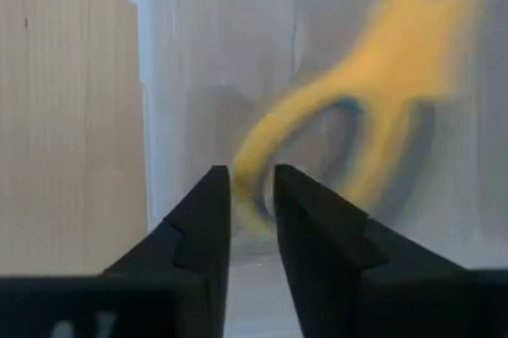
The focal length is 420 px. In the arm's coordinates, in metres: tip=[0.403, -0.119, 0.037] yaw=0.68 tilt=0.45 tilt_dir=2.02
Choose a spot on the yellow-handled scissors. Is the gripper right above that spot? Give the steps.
Yellow-handled scissors: at (393, 74)
Where the gripper would land: (229, 176)
Gap right in the picture ≈ 0.065 m
Gap up in the picture ≈ 0.039 m
Picture right, in the arm's axes = (cos(yaw), sin(yaw)) = (cos(0.68), sin(0.68)) = (0.778, 0.629)
Picture up, in the arm's axes = (-sin(yaw), cos(yaw)) = (-0.629, 0.778)
Move = gap right × picture right + gap up × picture up = 0.065 × (0.778, 0.629) + 0.039 × (-0.629, 0.778) = (0.026, 0.071) m
Goal = tip + move = (0.403, -0.119) + (0.026, 0.071) = (0.429, -0.048) m
Length of the move = √(0.026² + 0.071²) = 0.076 m
Lined up (within 0.02 m)? 0.076 ≥ 0.02, so no
